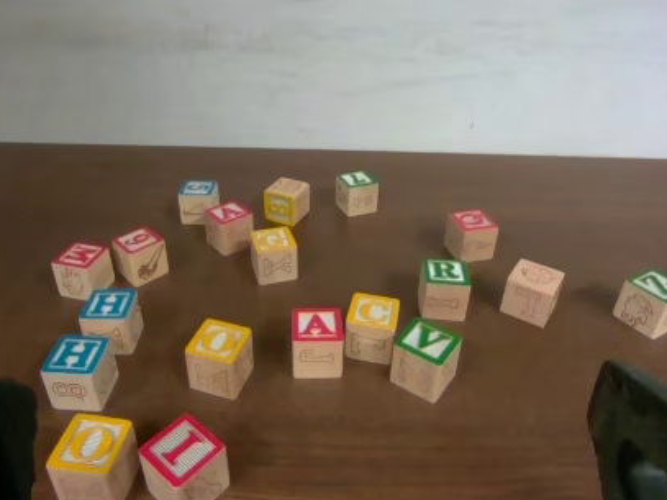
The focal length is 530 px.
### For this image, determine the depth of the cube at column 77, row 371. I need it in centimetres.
28.6 cm

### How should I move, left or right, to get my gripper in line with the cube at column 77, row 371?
left

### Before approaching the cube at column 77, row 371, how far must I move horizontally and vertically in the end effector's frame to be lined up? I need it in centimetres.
left by 11.7 cm; down by 12.9 cm

